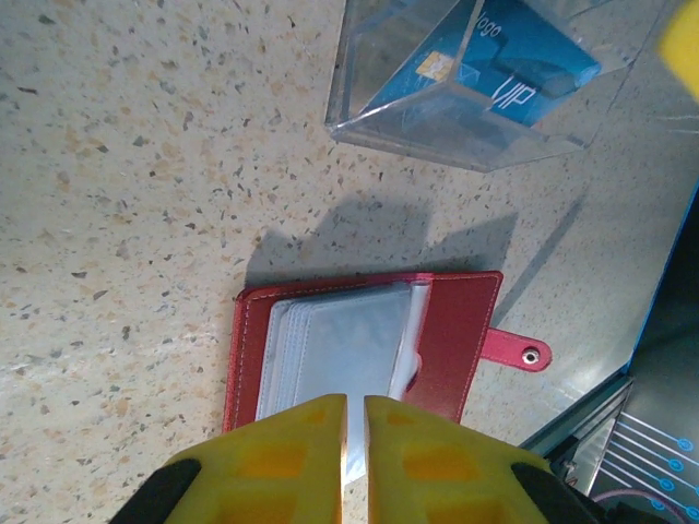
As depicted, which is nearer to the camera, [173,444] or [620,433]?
[173,444]

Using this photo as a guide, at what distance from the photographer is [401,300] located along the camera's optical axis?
18.3 centimetres

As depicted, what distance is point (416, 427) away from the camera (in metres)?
0.073

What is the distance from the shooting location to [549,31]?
5.16 inches

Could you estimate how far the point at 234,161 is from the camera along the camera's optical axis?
0.126 metres

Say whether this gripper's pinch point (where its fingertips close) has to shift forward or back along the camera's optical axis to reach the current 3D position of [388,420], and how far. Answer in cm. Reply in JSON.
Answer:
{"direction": "back", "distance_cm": 1.7}

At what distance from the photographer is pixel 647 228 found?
443 mm

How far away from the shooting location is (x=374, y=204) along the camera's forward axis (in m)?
0.170

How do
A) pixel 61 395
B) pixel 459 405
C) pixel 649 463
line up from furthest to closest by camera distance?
pixel 649 463
pixel 459 405
pixel 61 395

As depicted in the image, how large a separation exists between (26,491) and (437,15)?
0.204 metres

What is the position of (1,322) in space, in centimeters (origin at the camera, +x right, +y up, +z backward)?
(-8.4, -1.5, -10.1)

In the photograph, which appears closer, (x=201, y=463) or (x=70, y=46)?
(x=201, y=463)

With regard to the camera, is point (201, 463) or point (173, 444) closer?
point (201, 463)

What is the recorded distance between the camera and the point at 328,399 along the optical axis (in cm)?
8.5

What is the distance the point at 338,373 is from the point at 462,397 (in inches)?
4.77

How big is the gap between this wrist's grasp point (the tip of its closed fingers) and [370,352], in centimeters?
8.5

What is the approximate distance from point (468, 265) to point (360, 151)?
105 mm

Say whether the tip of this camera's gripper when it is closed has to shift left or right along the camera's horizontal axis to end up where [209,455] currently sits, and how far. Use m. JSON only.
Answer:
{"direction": "left", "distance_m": 0.023}

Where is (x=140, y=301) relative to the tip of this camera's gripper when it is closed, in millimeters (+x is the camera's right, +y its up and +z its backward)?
(-61, 23, -28)

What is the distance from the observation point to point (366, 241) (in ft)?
0.571

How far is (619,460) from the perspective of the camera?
2.209ft

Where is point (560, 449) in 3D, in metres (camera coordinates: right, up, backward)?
(0.239, -0.213, -0.477)

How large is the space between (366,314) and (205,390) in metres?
0.065

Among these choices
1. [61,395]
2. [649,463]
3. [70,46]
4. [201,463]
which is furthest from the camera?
[649,463]

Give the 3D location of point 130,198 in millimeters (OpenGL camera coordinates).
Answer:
(-57, 17, -111)

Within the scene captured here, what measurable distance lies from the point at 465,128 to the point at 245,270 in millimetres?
91

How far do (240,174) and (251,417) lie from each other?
0.283 ft
